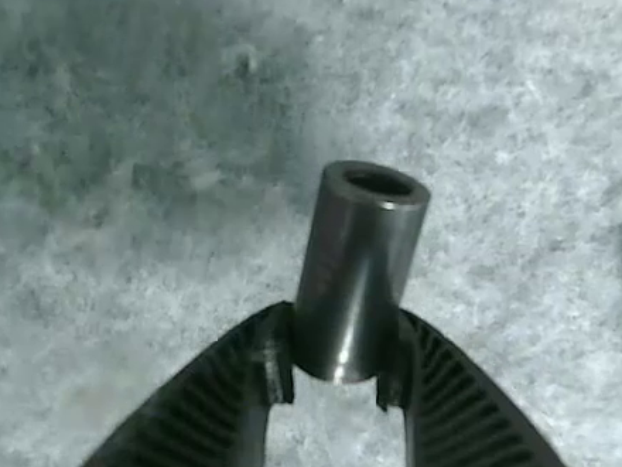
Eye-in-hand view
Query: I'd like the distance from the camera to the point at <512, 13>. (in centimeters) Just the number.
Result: 14.6
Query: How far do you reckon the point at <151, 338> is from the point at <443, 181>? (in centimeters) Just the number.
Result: 7.9
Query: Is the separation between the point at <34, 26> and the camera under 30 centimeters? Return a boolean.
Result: True
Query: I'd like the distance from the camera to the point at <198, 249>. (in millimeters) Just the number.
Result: 155
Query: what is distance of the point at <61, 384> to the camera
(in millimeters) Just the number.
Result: 160
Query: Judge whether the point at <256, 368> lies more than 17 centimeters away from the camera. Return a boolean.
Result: False
